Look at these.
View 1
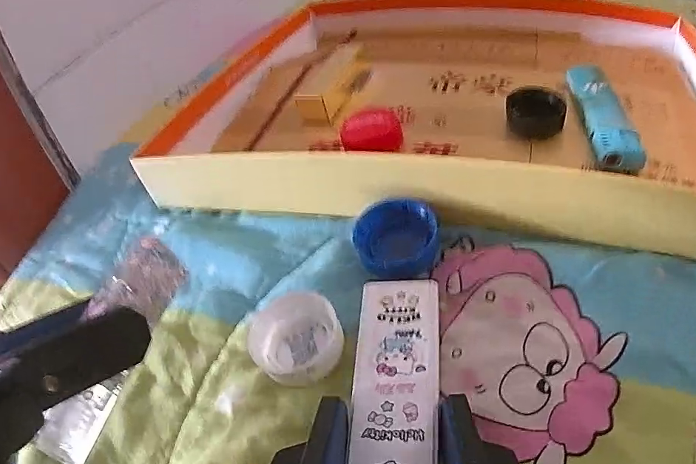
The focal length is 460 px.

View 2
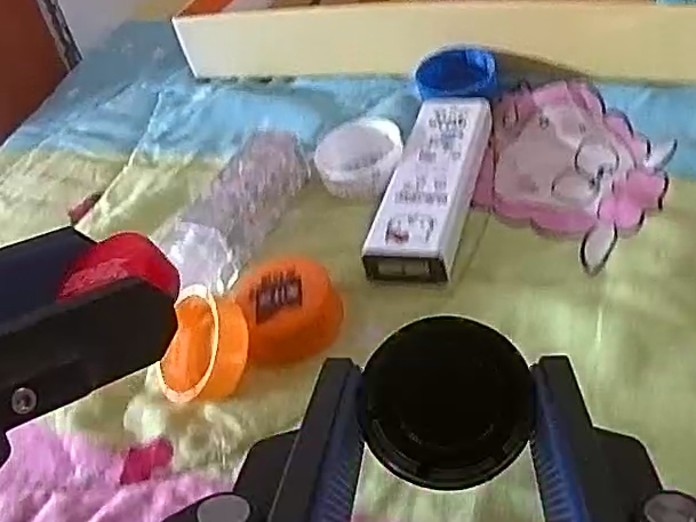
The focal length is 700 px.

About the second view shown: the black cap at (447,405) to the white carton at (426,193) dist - 4.1 inches
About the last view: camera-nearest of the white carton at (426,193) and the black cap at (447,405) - the black cap
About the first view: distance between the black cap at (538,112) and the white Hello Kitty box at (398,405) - 6.2 inches
